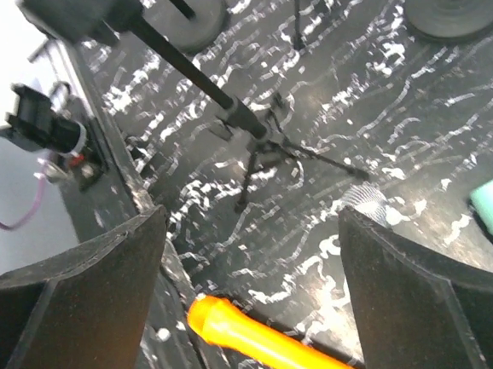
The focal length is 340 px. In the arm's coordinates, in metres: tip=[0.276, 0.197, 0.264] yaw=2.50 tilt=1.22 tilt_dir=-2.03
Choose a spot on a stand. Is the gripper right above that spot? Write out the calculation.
Stand: at (460, 2)
Where the gripper would land: (352, 252)
Error right in the picture ≈ 0.145 m
Error up in the picture ≈ 0.263 m
Picture right, in the arm's axes = (cos(yaw), sin(yaw)) = (cos(2.50), sin(2.50)) = (-0.801, 0.598)
Picture up, in the arm's axes = (-sin(yaw), cos(yaw)) = (-0.598, -0.801)
Move = error right · picture right + error up · picture up = 0.145 · (-0.801, 0.598) + 0.263 · (-0.598, -0.801) = (-0.273, -0.124) m
Goal = tip + move = (0.276, 0.197) + (-0.273, -0.124) = (0.003, 0.073) m
Length of the move = √((-0.273)² + (-0.124)²) = 0.300 m
Lined up (within 0.02 m)? 0.300 ≥ 0.02, so no
